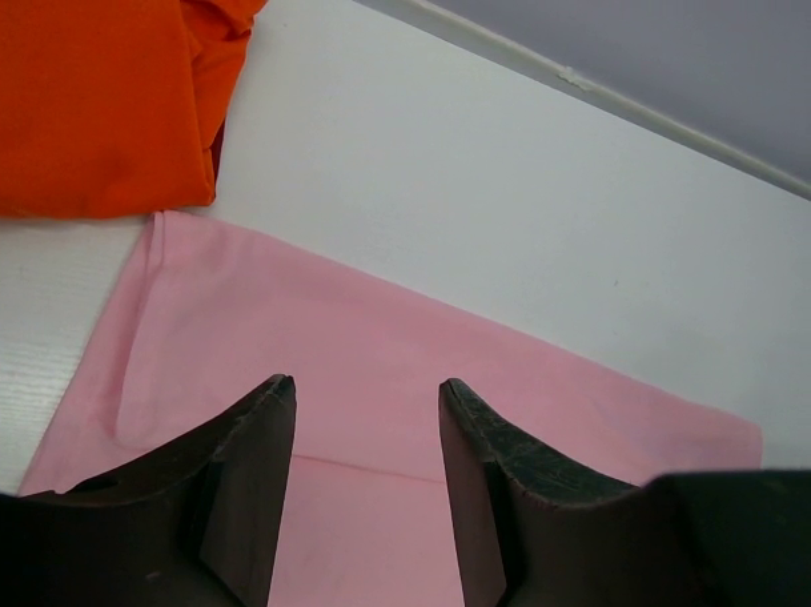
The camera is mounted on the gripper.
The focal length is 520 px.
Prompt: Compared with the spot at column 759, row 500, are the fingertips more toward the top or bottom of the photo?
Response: Top

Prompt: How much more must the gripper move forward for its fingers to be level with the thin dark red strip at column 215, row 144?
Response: 9.4 inches

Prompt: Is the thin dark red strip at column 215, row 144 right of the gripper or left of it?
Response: Left

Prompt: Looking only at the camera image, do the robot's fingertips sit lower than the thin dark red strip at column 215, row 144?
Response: Yes

